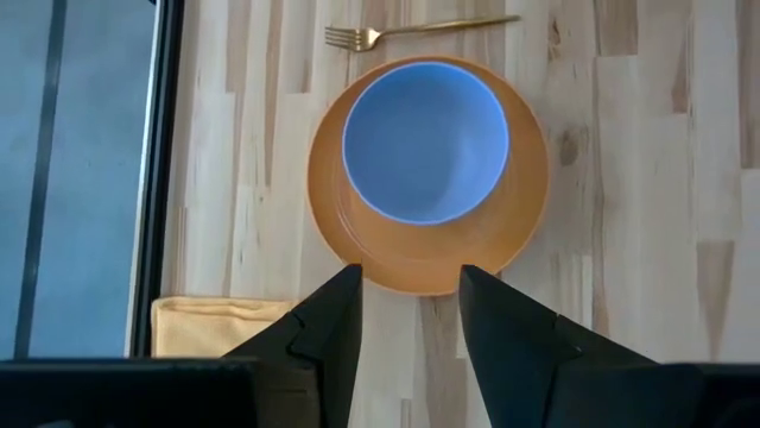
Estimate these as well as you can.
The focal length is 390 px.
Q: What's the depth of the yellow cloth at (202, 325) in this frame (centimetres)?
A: About 43.8 centimetres.
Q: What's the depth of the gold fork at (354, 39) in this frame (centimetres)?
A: About 45.9 centimetres.
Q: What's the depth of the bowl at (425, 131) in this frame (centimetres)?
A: About 39.4 centimetres.
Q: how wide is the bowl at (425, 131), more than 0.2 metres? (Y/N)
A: N.
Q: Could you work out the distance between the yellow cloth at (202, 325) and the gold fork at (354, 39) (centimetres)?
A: About 37.8 centimetres.
